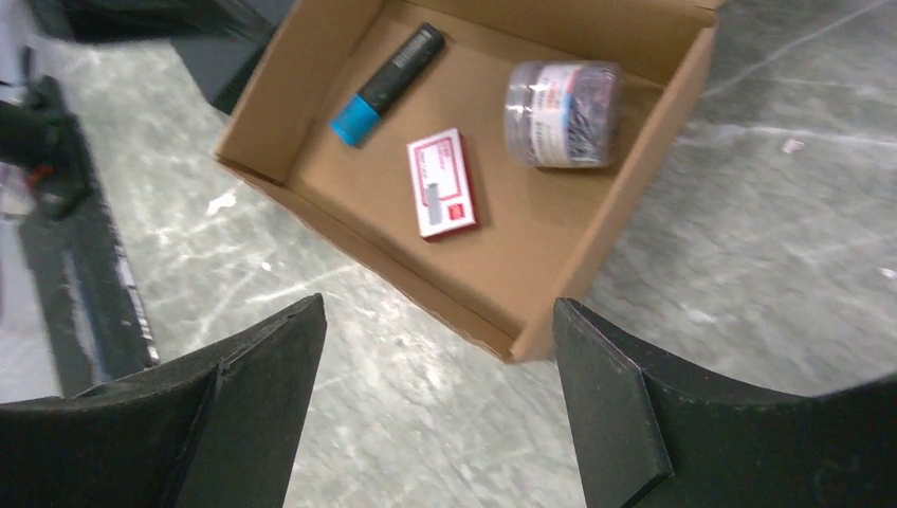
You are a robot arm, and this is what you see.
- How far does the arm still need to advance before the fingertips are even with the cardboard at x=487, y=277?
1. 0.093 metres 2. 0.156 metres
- 1. 0.093 metres
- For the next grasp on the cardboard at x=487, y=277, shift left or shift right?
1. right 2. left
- 1. right
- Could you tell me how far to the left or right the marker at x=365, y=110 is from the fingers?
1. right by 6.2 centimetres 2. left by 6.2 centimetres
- 2. left by 6.2 centimetres
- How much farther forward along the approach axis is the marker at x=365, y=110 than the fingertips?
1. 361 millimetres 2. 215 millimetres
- 2. 215 millimetres
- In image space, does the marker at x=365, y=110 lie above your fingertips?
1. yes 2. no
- 1. yes
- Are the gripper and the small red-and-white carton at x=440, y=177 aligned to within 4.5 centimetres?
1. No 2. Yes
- 1. No
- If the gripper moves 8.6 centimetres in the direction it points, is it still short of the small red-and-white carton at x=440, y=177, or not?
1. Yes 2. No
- 1. Yes
